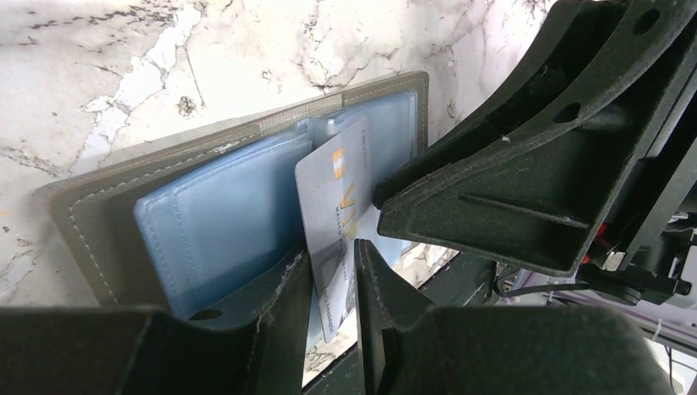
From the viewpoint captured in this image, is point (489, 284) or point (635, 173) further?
point (489, 284)

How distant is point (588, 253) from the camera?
146 mm

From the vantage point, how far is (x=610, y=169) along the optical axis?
0.125 metres

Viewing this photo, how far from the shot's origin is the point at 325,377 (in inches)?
7.80

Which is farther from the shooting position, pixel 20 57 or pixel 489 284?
pixel 489 284

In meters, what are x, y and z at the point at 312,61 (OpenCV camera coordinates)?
(-0.014, -0.052, 0.131)

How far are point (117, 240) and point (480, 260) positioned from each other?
32.2cm

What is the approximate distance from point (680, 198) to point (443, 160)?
86 mm

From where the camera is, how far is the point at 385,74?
164 millimetres

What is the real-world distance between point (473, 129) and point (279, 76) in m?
0.087

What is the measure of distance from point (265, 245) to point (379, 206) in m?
0.061

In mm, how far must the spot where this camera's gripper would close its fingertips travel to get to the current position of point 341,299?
31

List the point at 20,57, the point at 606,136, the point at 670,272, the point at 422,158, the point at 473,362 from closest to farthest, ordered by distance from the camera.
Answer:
the point at 473,362
the point at 20,57
the point at 606,136
the point at 422,158
the point at 670,272

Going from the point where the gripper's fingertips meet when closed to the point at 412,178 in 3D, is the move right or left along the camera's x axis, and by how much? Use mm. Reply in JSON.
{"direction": "right", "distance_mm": 35}

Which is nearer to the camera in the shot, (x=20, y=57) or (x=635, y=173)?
(x=20, y=57)

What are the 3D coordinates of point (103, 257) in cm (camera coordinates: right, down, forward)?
(-6.7, 1.5, 9.5)

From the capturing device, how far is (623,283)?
0.339 meters

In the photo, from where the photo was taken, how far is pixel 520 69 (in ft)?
0.519

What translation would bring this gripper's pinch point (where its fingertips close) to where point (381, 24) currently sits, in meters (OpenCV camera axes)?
(0.020, -0.095, 0.004)

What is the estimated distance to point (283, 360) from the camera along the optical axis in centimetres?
8.8

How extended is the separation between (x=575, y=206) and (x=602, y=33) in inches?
2.83

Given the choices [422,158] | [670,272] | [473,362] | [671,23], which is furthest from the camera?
[670,272]

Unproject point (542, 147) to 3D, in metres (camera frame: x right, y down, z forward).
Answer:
(0.070, -0.020, 0.130)

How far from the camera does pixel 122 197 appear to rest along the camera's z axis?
9.4cm

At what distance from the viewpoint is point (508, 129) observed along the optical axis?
15.8cm

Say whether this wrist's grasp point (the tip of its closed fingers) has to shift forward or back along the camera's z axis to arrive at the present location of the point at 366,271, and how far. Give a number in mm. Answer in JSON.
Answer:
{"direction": "back", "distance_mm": 45}

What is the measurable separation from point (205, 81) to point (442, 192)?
0.093m
